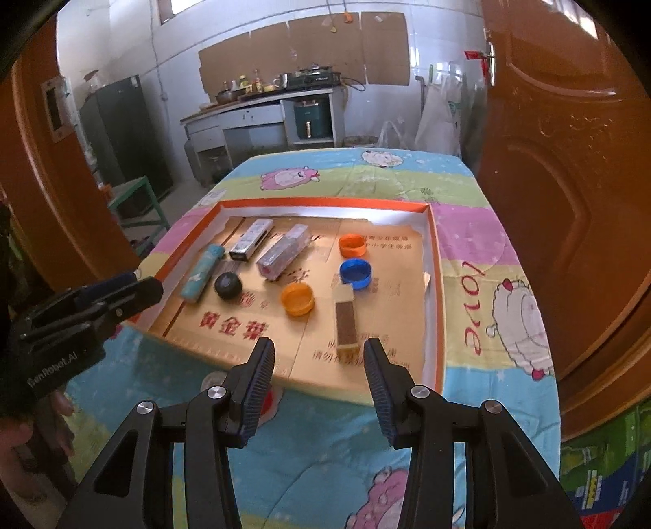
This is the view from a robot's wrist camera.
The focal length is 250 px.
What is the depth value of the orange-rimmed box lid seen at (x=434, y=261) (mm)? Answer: 224 mm
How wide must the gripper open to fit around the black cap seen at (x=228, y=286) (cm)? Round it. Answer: 3 cm
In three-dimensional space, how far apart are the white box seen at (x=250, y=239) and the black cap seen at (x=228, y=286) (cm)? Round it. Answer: 7 cm
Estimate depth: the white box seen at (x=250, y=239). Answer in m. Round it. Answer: 0.29 m
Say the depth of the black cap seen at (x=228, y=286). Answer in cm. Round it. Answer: 25 cm
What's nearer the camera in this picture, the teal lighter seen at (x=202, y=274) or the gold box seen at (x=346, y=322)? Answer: the gold box
